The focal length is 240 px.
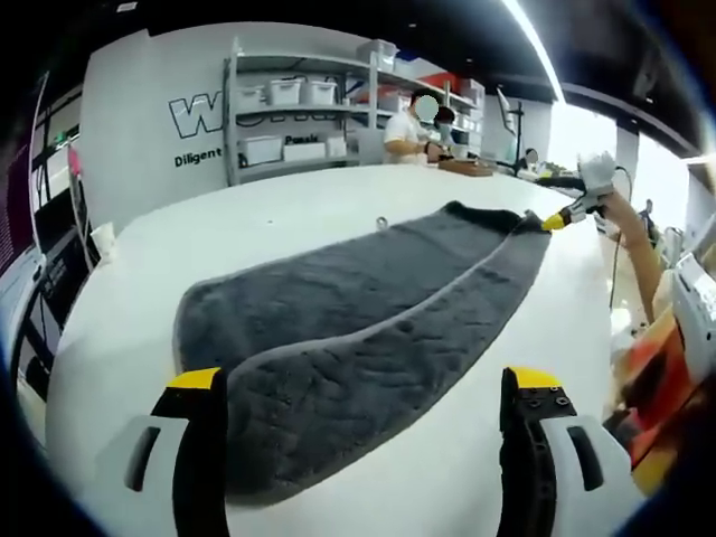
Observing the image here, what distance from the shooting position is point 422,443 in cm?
12.3

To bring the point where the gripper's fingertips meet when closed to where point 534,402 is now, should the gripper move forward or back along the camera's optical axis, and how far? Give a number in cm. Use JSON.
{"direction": "back", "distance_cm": 6.4}

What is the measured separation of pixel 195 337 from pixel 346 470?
0.18 metres

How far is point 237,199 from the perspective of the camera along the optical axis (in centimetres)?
65.2

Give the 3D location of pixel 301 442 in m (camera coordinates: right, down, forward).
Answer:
(-0.038, 0.107, 0.114)

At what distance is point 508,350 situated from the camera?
0.19 m

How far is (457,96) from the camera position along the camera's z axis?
2969 millimetres

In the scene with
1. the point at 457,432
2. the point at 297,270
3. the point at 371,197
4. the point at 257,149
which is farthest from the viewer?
the point at 257,149

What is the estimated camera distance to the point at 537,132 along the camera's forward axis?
361.3 centimetres

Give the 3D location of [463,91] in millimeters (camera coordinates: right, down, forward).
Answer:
(2134, -3761, 3658)

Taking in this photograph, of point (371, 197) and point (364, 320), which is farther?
point (371, 197)

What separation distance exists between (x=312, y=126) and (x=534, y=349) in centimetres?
306.7

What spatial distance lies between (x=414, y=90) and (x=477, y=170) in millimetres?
2695

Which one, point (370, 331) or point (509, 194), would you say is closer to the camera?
point (370, 331)

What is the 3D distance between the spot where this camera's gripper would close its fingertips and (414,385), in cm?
6.5

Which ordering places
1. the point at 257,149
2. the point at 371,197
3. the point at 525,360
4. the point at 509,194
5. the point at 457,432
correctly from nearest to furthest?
the point at 457,432 → the point at 525,360 → the point at 371,197 → the point at 509,194 → the point at 257,149

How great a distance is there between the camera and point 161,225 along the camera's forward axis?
1.624 feet

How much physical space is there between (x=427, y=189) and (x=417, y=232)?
1.358 feet

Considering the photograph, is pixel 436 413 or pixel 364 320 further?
pixel 364 320

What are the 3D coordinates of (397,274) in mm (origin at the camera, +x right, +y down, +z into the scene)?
(42, 8, 289)

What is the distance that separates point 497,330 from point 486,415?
3.75 inches

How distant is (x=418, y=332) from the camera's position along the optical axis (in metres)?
0.20

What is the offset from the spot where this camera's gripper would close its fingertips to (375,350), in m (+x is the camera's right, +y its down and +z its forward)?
(0.013, 0.017, 0.063)

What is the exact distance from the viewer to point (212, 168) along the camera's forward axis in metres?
1.98

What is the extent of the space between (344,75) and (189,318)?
11.016 ft

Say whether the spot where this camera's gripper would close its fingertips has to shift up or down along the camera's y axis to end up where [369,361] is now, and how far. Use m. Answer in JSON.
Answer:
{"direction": "down", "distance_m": 0.023}

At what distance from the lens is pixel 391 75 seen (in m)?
2.19
